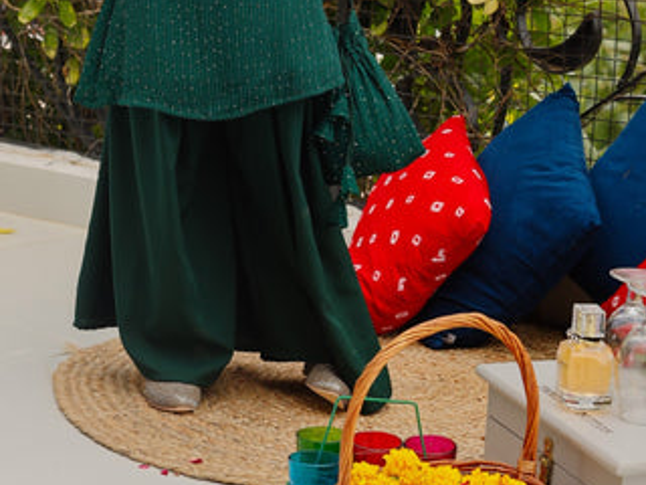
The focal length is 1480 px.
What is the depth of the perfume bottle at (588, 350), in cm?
196.6
